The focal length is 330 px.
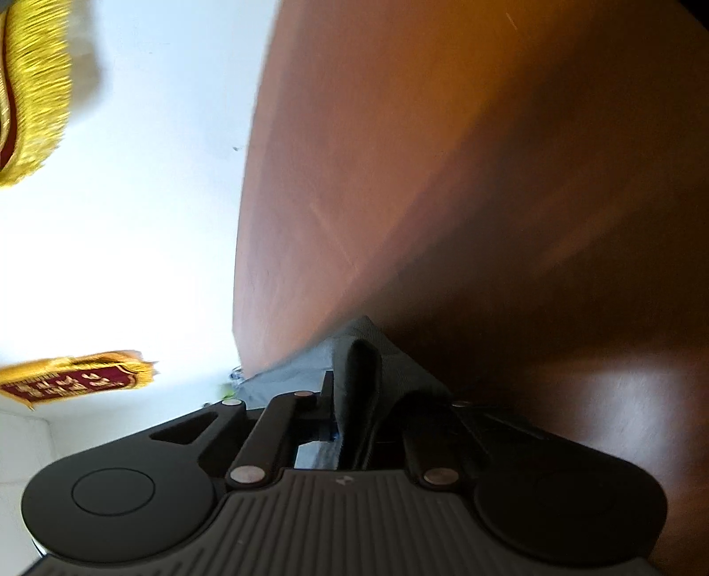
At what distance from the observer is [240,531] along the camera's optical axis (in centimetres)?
3.7

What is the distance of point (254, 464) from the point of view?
0.181ft

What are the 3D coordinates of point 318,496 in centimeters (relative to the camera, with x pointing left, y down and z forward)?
(0.4, 3.3, 4.6)

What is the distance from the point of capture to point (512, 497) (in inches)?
1.64

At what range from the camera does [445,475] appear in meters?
0.051

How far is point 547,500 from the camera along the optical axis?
3.9cm

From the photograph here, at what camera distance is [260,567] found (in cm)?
3.3

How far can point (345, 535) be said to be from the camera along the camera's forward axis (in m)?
0.039

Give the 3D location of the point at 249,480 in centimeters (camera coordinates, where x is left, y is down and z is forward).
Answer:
(1.7, 3.3, 4.9)

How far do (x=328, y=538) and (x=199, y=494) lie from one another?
2.3 cm

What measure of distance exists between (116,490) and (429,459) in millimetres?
61

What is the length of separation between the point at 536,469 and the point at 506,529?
0.65 inches

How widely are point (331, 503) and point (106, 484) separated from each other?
1.66 inches

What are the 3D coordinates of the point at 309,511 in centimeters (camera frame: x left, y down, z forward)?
(0.5, 3.4, 4.3)

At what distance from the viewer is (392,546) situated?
3.6 centimetres

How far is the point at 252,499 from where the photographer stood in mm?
44

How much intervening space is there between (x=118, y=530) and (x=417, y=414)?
76mm

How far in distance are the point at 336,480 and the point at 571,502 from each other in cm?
4.3
